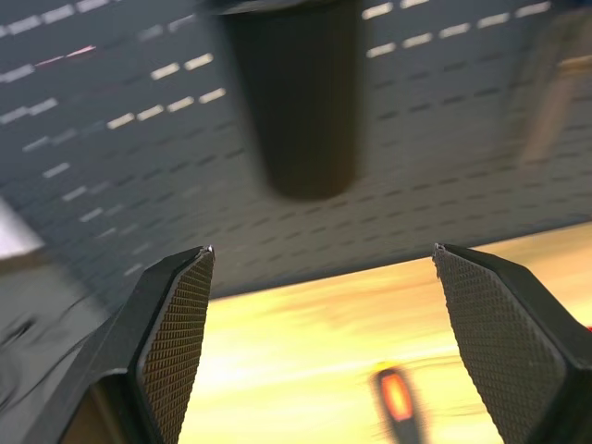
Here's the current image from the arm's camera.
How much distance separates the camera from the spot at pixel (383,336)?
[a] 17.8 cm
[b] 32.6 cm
b
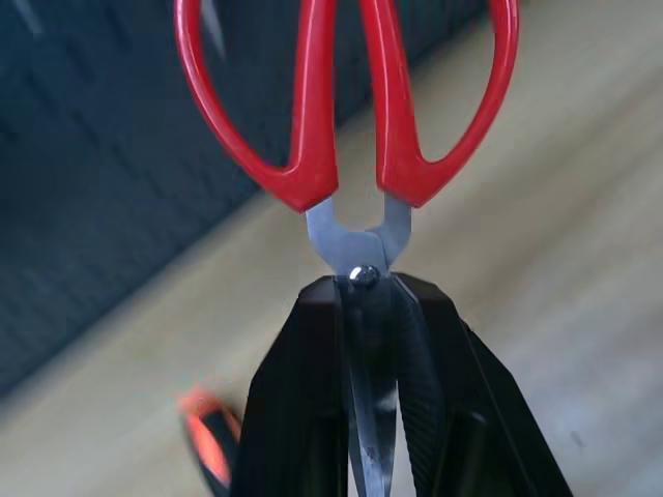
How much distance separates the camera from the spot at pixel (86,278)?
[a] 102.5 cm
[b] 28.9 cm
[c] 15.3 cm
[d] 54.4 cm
b
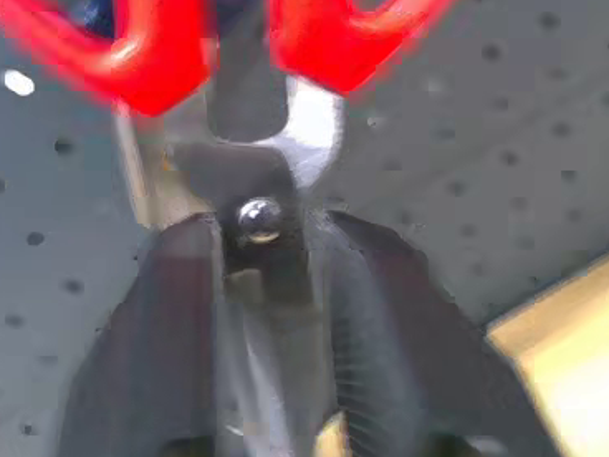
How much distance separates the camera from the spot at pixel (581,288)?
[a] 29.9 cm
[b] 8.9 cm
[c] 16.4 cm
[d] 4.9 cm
a
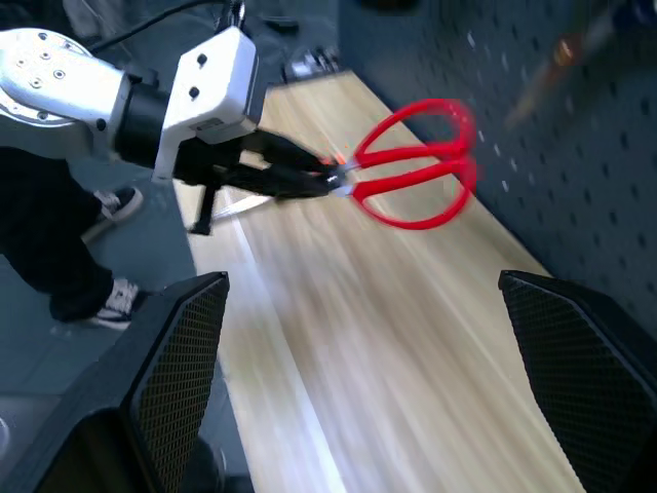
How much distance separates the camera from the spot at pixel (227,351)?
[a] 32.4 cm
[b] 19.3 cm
a
